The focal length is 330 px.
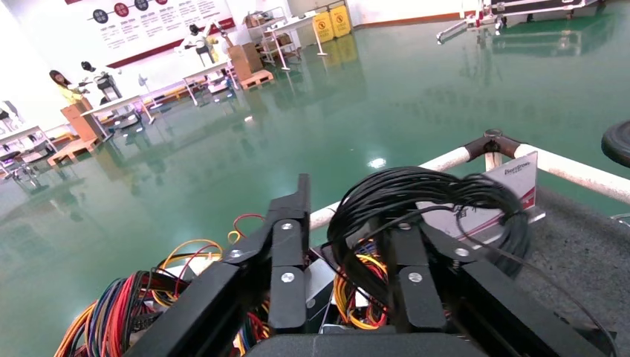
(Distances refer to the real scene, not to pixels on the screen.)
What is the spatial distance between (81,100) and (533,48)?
358.90 inches

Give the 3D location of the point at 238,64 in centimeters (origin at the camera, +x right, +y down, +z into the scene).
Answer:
(-207.0, -306.4, 841.8)

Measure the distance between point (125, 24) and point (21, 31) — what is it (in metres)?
2.160

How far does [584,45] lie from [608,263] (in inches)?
225.34

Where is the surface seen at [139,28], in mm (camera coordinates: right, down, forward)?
(-4841, -4163, 8721)

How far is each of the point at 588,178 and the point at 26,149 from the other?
382.97 inches

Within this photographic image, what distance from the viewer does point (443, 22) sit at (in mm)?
8242

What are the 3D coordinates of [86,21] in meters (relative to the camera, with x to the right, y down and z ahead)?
(-5.832, -4.058, 8.097)

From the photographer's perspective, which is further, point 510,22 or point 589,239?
point 510,22

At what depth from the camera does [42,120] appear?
7566mm

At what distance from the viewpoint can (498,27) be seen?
6.304m

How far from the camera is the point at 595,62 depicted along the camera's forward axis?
4.001m

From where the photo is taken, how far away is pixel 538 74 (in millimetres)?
4155

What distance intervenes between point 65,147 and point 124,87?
90.01 inches

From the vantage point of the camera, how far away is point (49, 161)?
6820mm

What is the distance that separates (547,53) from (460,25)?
3009 mm

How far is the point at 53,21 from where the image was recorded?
304.21 inches

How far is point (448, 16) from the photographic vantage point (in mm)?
7865

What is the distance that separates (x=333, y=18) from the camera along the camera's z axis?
394.78 inches
